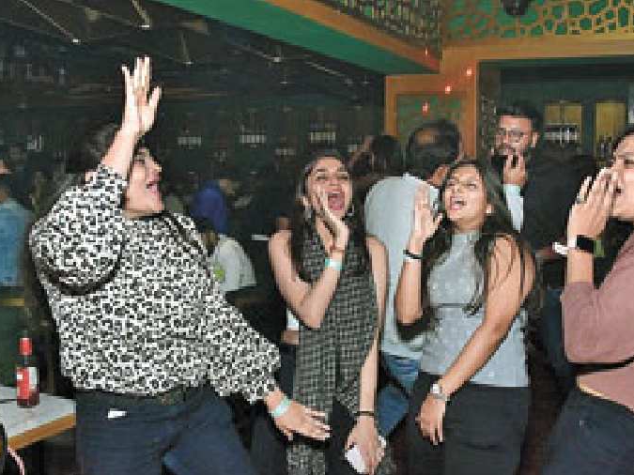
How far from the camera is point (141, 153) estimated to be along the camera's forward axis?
2.08 m

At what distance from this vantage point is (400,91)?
7.81 metres

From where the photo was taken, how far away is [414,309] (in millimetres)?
2619

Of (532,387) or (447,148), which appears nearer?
(447,148)

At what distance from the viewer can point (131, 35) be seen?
4.97 metres

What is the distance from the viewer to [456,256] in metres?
2.53

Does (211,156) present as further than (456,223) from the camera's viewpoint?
Yes

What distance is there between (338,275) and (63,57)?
5565 mm

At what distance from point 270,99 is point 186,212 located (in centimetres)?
477

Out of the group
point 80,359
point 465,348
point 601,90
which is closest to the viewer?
point 80,359

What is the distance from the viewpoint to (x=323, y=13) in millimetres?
4684

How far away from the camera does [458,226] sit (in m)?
2.58

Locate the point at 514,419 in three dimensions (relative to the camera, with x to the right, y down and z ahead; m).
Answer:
(0.60, 0.56, 2.37)

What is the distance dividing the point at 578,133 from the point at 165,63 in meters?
5.19

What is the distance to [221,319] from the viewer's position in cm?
218

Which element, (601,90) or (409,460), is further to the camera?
(601,90)

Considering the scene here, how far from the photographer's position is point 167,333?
1999 mm

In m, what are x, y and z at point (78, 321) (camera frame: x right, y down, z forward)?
(-0.58, 0.20, 1.93)

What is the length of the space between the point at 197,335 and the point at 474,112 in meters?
5.99

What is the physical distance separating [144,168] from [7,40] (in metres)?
5.22

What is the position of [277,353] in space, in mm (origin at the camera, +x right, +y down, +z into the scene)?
(-116, 342, 2318)

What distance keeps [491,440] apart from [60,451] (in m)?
2.73

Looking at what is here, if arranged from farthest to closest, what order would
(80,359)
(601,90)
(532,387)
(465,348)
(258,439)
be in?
(601,90)
(532,387)
(258,439)
(465,348)
(80,359)
